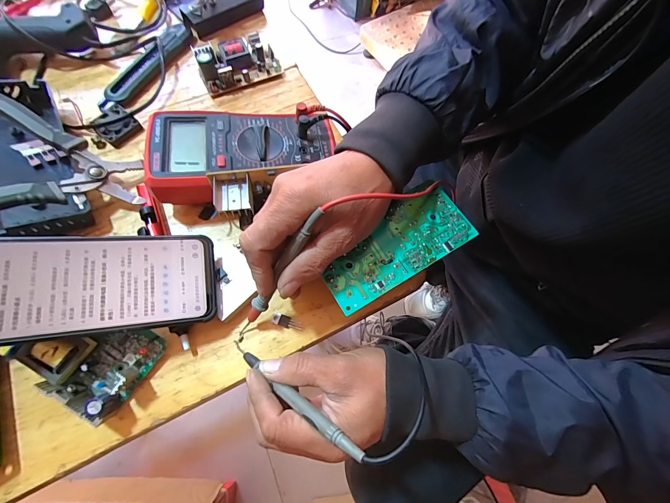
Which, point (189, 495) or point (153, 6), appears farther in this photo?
point (189, 495)

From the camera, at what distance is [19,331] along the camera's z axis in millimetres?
219

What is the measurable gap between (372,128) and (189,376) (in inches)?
10.30

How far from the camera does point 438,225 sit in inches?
11.73

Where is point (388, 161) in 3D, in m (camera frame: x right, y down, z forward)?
(0.042, -0.070, 0.248)

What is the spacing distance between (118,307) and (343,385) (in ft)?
0.597

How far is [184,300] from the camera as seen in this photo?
266 mm

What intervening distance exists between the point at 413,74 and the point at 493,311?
1.000 feet

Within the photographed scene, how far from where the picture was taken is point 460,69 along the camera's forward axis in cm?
25.3

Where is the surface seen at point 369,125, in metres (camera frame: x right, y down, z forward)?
(0.029, -0.104, 0.264)

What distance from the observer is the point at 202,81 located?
396mm

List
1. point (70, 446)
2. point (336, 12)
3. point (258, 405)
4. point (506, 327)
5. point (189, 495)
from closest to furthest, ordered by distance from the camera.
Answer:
point (258, 405) → point (70, 446) → point (506, 327) → point (189, 495) → point (336, 12)

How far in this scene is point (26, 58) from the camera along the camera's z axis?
38.4 centimetres

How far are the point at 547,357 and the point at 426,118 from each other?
0.222 metres

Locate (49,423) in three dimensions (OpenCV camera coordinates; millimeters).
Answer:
(-230, 139, 257)

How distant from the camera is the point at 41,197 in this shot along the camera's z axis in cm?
28.2

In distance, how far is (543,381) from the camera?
0.780ft

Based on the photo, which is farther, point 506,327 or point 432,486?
point 506,327

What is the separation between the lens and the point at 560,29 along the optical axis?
0.229m

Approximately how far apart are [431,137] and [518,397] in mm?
216

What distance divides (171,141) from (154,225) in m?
0.082

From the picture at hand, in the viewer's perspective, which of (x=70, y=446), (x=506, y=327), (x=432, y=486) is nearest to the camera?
(x=70, y=446)

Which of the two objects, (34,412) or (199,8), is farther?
(199,8)
